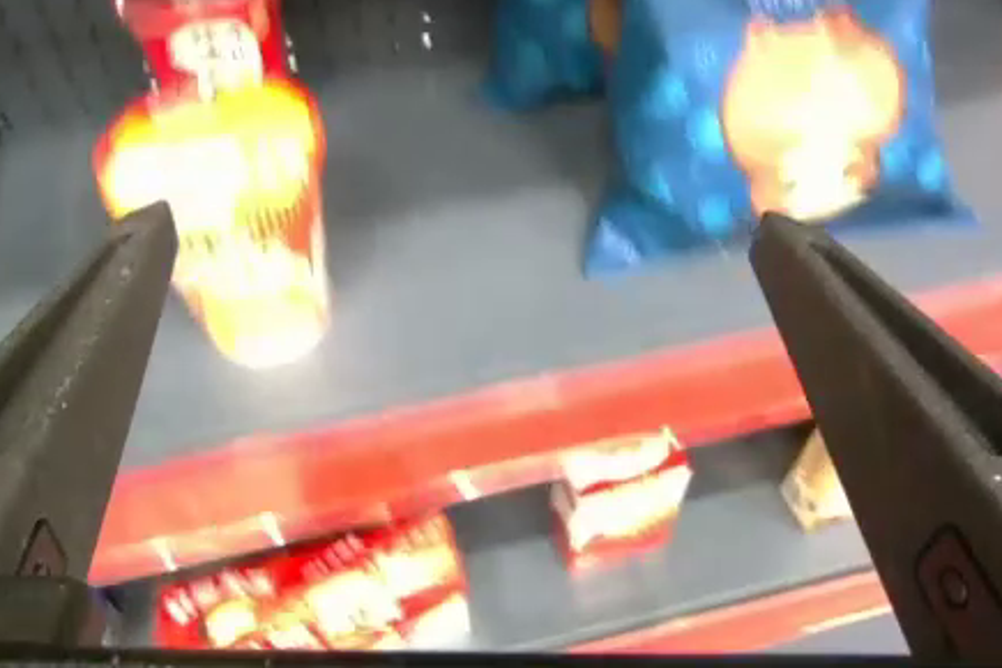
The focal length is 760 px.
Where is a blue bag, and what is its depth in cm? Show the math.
Location: (788, 47)
Edges: (620, 56), (929, 49)
Size in the image = √((929 - 620)² + (56 - 49)²) = 309 px
Physical size ≈ 14.9 cm
Distance = focal length · physical size / size in the image = 760 · 14.9 / 309 = 36.6 cm
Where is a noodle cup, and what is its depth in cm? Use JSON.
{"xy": [224, 208], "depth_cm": 32.0}
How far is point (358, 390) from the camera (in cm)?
36.0
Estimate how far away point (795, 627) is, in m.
0.708
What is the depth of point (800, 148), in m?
0.365
